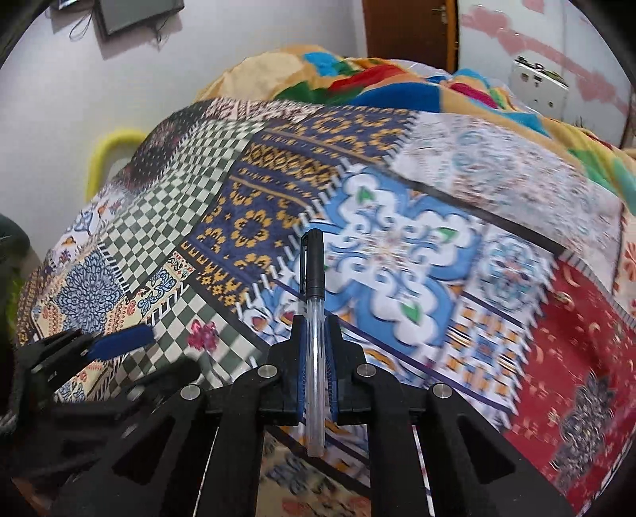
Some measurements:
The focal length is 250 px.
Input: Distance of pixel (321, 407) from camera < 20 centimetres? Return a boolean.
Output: True
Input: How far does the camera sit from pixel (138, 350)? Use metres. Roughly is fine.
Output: The depth of pixel (138, 350) is 0.17 metres.
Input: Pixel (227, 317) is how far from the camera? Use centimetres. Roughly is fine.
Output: Pixel (227, 317) sits 17 centimetres from the camera.
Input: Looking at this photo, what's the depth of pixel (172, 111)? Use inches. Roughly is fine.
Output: Along the camera's viewing axis, pixel (172, 111) is 35 inches out.
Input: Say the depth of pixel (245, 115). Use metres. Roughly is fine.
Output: Pixel (245, 115) has a depth from the camera of 0.32 metres.
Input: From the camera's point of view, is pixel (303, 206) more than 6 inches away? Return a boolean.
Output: True
